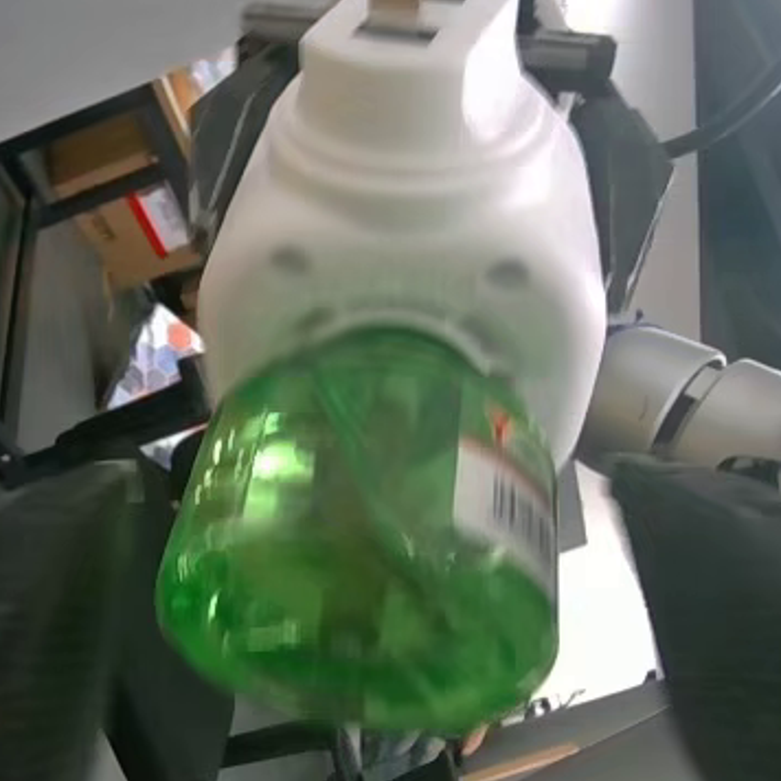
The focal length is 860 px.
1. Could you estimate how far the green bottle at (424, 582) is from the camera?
Roughly 8.8 cm.
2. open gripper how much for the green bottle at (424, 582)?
Roughly 4.2 cm.
